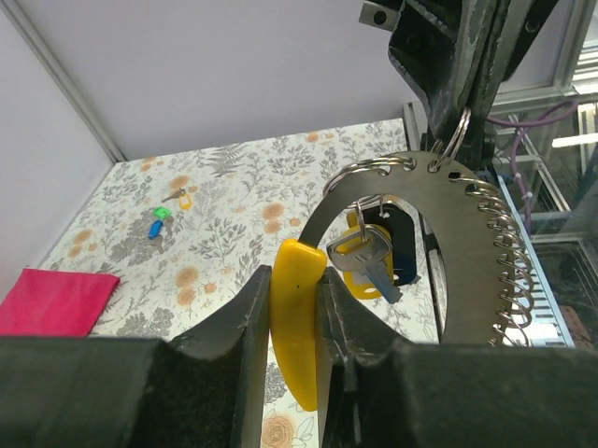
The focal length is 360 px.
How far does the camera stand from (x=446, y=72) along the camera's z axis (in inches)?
5.26

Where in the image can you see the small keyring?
[461,129]

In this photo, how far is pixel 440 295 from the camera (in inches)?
17.79

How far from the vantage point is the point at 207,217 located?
67.2cm

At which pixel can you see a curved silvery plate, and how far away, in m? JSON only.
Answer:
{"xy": [458, 253], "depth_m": 0.127}

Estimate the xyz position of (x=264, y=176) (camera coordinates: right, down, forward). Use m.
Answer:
(-0.072, -0.103, 0.719)

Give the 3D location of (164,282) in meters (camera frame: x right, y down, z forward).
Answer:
(-0.218, 0.086, 0.581)

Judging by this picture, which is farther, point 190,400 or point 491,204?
point 491,204

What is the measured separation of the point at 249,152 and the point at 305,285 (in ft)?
2.324

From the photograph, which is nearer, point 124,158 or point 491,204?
point 491,204

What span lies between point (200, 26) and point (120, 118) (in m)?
0.320

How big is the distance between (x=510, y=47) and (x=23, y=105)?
891 mm

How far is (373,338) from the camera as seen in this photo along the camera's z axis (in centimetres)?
7.6

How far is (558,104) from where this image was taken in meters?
0.686

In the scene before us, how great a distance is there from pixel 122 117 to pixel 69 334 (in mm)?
553

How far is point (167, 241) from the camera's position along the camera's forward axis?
65.1 centimetres

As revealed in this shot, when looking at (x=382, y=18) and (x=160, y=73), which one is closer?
(x=382, y=18)

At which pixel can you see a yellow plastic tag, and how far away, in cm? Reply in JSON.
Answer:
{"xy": [297, 327], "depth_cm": 12.6}

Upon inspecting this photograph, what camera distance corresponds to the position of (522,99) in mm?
698

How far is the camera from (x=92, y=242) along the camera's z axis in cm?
70.4
